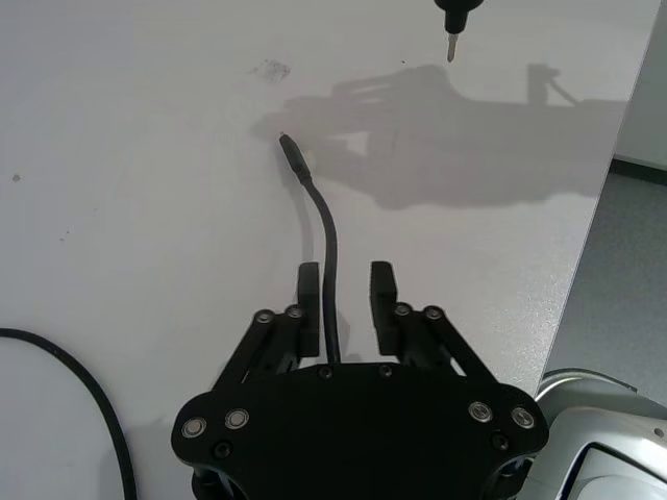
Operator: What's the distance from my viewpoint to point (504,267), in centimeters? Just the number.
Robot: 20.2
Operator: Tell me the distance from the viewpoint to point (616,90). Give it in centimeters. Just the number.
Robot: 23.8
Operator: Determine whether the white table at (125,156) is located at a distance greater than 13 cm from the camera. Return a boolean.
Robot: True
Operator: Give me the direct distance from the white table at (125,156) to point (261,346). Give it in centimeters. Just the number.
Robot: 18.9
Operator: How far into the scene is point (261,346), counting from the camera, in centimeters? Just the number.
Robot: 13.5
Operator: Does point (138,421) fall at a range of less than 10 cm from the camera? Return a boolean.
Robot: False
